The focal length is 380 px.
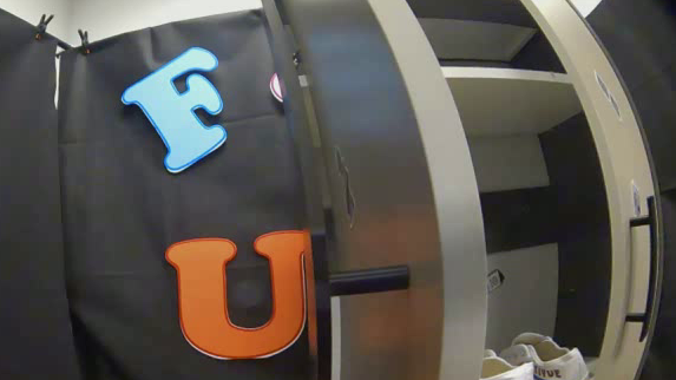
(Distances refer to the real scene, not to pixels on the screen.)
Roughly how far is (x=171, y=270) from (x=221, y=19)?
0.778m

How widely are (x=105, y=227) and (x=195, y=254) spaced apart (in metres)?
0.228

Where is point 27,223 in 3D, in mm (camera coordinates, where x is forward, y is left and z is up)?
(579, 627, -65)

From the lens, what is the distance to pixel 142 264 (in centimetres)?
74.1

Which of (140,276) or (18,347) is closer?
(18,347)

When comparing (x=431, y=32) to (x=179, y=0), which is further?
(x=179, y=0)

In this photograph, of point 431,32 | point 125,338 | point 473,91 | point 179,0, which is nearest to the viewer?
point 473,91

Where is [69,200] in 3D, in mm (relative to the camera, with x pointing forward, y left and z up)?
(724, 624, -13)

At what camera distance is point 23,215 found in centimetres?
57.0

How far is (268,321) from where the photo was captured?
0.774 meters

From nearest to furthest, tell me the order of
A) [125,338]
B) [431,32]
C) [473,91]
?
1. [473,91]
2. [431,32]
3. [125,338]

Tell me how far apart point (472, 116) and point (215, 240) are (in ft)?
1.976

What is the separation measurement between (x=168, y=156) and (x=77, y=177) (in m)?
0.235

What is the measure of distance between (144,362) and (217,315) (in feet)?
0.718

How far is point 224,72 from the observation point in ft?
2.955

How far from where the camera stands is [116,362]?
2.188 feet

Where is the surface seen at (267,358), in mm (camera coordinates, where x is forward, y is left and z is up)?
(753, 133, -420)

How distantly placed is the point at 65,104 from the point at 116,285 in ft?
1.854

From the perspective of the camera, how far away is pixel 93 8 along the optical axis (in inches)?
48.96

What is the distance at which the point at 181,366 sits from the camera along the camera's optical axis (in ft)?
2.310

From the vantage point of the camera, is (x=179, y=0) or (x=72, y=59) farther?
(x=179, y=0)

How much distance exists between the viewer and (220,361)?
0.728 metres

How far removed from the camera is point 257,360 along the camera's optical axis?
29.39 inches
